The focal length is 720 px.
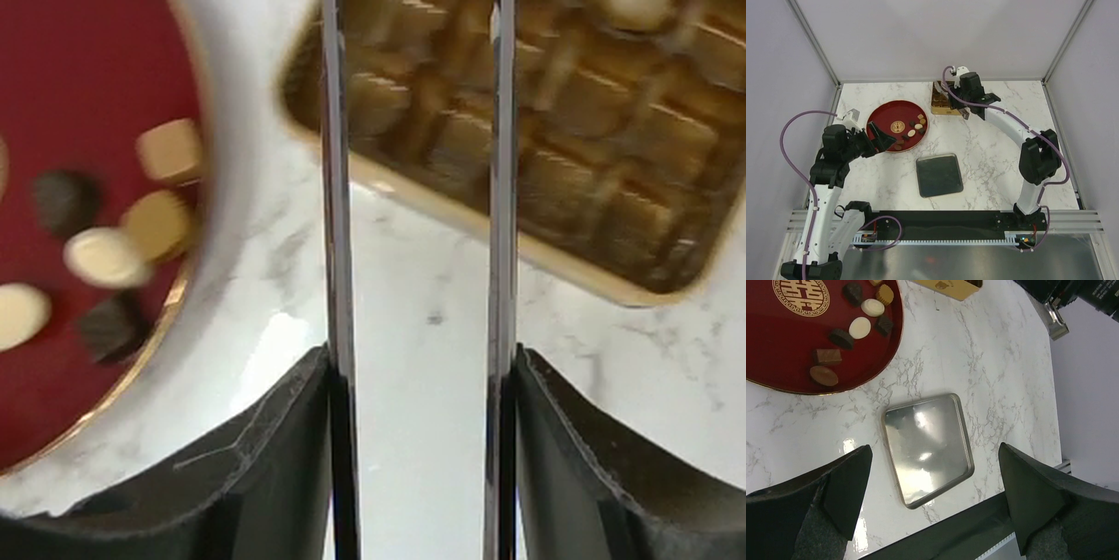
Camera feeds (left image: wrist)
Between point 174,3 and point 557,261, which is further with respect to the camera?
point 174,3

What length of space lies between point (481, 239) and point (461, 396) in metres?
0.071

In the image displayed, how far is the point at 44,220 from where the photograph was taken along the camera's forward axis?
33.8 centimetres

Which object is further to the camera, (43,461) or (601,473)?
(43,461)

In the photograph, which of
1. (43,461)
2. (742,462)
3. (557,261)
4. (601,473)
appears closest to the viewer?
(601,473)

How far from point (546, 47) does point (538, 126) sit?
0.034 m

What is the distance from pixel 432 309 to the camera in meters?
0.322

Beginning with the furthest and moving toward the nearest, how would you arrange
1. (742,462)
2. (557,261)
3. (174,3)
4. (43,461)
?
1. (43,461)
2. (174,3)
3. (742,462)
4. (557,261)

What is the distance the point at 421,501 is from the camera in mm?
316

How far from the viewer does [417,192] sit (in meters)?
0.271

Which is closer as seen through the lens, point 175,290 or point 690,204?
point 690,204

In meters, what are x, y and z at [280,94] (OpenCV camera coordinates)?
(-0.036, -0.072, 0.283)

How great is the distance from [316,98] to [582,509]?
0.838 ft

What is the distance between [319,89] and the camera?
300 mm

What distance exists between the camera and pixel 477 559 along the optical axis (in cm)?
31.0

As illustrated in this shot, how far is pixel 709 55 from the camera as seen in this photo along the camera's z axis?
300 mm

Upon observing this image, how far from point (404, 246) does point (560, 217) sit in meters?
0.071

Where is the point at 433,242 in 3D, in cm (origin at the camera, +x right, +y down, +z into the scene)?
(2.8, -1.7, 32.4)

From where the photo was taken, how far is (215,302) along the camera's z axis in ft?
1.115

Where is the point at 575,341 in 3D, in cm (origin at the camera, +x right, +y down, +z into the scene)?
(8.9, 2.7, 31.0)

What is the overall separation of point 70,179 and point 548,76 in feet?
0.722

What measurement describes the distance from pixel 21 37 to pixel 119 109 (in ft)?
0.215

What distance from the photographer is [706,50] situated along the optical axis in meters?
0.301
